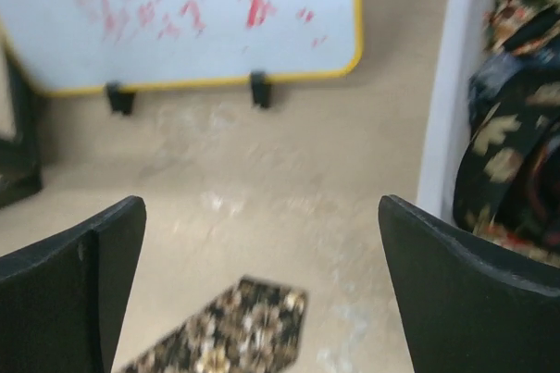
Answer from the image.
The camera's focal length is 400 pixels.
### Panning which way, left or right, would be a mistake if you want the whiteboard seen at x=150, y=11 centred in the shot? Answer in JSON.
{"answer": "right"}

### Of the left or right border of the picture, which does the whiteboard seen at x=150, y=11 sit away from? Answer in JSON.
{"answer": "right"}

